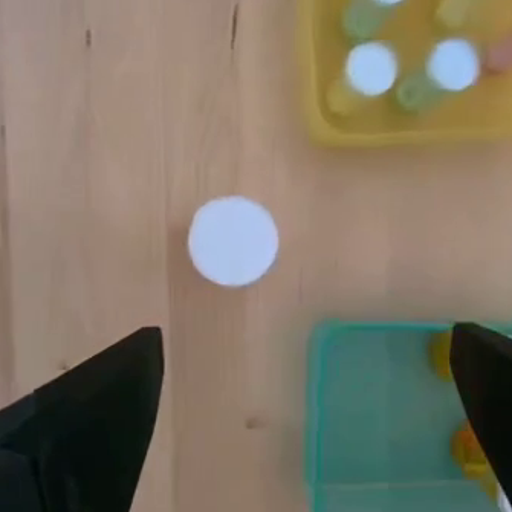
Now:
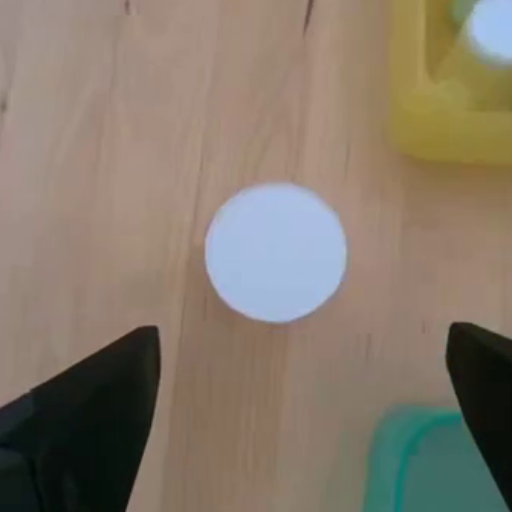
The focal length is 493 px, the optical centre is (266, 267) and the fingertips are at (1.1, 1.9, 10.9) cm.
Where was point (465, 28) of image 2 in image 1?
[346, 69]
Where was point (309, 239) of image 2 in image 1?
[254, 232]
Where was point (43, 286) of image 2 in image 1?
[63, 270]
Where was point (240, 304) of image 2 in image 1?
[217, 280]
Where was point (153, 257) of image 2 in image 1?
[141, 239]
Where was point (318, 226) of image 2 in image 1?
[258, 226]
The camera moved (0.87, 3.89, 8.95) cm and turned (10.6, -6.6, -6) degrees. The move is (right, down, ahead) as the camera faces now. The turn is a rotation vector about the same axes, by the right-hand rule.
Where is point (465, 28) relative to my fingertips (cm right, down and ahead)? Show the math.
Same point in image 1: (346, 69)
Lens distortion: small
With the camera's turn undone = (346, 69) rotated by (-10.6, 6.6, 6) degrees = (415, 177)
Shift in y = 177 - 28 = 149 px
Pixels from centre = 177 - 267 = -90 px
Depth = (focal length * move down - pixels from centre * move ahead) / shift = (493 * 3.89 - (-90) * 8.95) / 149 = (1917.77 - (-805.5)) / 149 = 2723.27 / 149 = 18.3 cm
Right of the camera: about 7.5 cm
Down from the camera: about -9.0 cm
From the fingertips = (right, down, depth) - fingertips = (7.5, -9.0, 18.3) - (1.1, 1.9, 10.9) = (6.4, -10.9, 7.4) cm
Would closing now pinch that exact spot? no
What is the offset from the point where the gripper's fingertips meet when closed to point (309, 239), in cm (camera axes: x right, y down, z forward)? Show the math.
Same point in image 1: (254, 232)
Lens distortion: small
With the camera's turn undone = (254, 232) rotated by (-10.6, 6.6, 6) degrees = (310, 325)
Shift in y = 325 - 239 = 86 px
Pixels from centre = 325 - 267 = 58 px
Depth = (focal length * move down - pixels from centre * move ahead) / shift = (493 * 3.89 - 58 * 8.95) / 86 = (1917.77 - 519.1) / 86 = 1398.67 / 86 = 16.3 cm
Right of the camera = (x - centre x) * depth / focal length = (309 - 266) * 16.3 / 493 = 1.4 cm
Down from the camera = (y - centre y) * depth / focal length = (239 - 267) * 16.3 / 493 = -0.9 cm
From the fingertips = (right, down, depth) - fingertips = (1.4, -0.9, 16.3) - (1.1, 1.9, 10.9) = (0.3, -2.8, 5.4) cm
Would closing now pinch that exact spot? no
